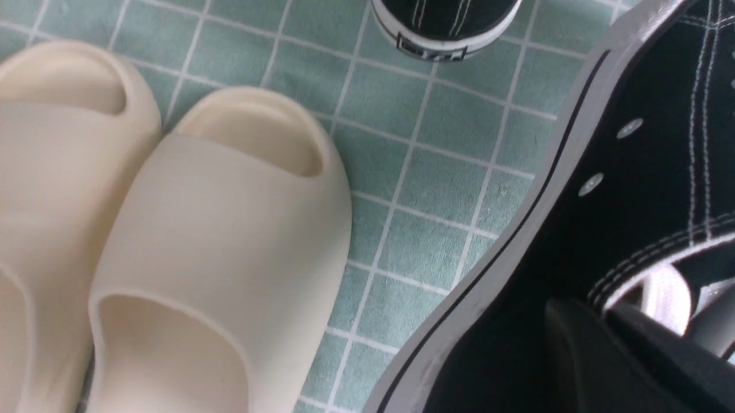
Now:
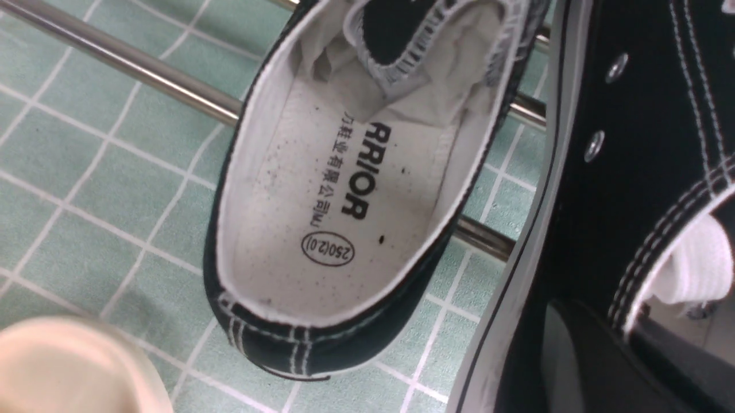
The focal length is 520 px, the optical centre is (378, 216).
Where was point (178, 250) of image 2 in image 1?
[302, 37]
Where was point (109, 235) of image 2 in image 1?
[246, 32]
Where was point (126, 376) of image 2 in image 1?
[295, 122]
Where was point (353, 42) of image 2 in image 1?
out of view
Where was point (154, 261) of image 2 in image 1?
[286, 47]
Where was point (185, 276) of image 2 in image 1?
[312, 56]
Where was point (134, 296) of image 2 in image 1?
[278, 75]
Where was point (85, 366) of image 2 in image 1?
[264, 120]
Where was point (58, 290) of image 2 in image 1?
[220, 79]
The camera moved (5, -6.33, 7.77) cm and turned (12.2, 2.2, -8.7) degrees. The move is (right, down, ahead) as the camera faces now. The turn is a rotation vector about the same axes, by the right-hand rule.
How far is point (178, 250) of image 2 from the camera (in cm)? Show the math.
In image 1: (302, 37)
Lens distortion: small
With the camera's turn undone = (302, 37) rotated by (-12.2, -2.2, 8.7) degrees = (304, 143)
Shift in x = 304 - 178 = 126 px
Pixels from centre = 304 - 378 = -74 px
Depth = (focal length * move right - pixels from centre * move ahead) / shift = (520 * 5 - (-74) * 7.77) / 126 = (2600 - (-574.98)) / 126 = 3174.98 / 126 = 25.2 cm
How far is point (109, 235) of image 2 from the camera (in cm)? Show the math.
In image 1: (246, 32)
Lens distortion: small
With the camera's turn undone = (246, 32) rotated by (-12.2, -2.2, 8.7) degrees = (252, 130)
Shift in x = 252 - 109 = 143 px
Pixels from centre = 252 - 378 = -126 px
Depth = (focal length * move right - pixels from centre * move ahead) / shift = (520 * 5 - (-126) * 7.77) / 143 = (2600 - (-979.02)) / 143 = 3579.02 / 143 = 25.0 cm
